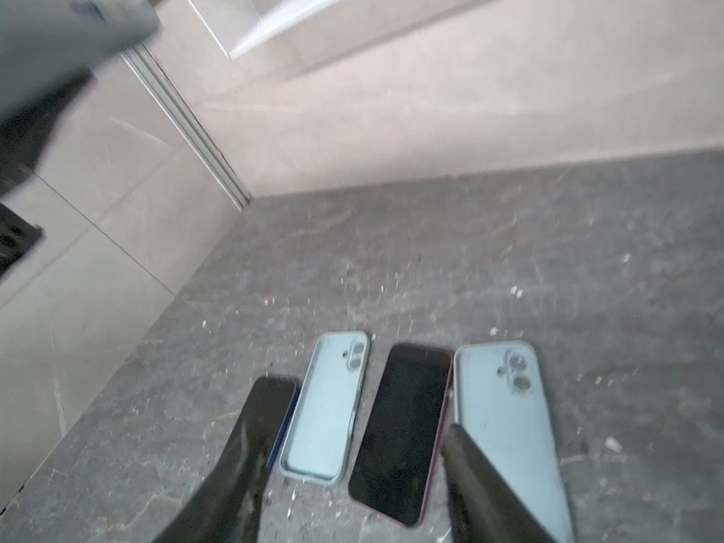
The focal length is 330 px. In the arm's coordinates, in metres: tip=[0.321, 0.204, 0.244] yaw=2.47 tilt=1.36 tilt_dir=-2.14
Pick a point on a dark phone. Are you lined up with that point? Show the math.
Dark phone: pixel (391, 474)
Going straight down, the gripper lands: below the image
Gap right in the image ≈ -0.063 m
Gap up in the image ≈ 0.062 m
Image right, in the arm's axes = (cos(yaw), sin(yaw)) = (cos(2.47), sin(2.47)) = (-0.783, 0.622)
Image up, in the arm's axes = (-sin(yaw), cos(yaw)) = (-0.622, -0.783)
Move = gap right · image right + gap up · image up = -0.063 · (-0.783, 0.622) + 0.062 · (-0.622, -0.783) = (0.011, -0.088) m
Goal = tip + move = (0.321, 0.204) + (0.011, -0.088) = (0.332, 0.116) m
Distance to move = √(0.011² + (-0.088)²) = 0.089 m
Lined up (within 0.02 m)? 0.089 ≥ 0.02, so no
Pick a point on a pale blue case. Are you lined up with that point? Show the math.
Pale blue case: pixel (316, 446)
Going straight down, the gripper lands: below the image
Gap right in the image ≈ -0.144 m
Gap up in the image ≈ 0.098 m
Image right, in the arm's axes = (cos(yaw), sin(yaw)) = (cos(2.47), sin(2.47)) = (-0.783, 0.622)
Image up, in the arm's axes = (-sin(yaw), cos(yaw)) = (-0.622, -0.783)
Move = gap right · image right + gap up · image up = -0.144 · (-0.783, 0.622) + 0.098 · (-0.622, -0.783) = (0.052, -0.166) m
Goal = tip + move = (0.321, 0.204) + (0.052, -0.166) = (0.373, 0.038) m
Distance to move = √(0.052² + (-0.166)²) = 0.174 m
Lined up (within 0.02 m)? 0.174 ≥ 0.02, so no
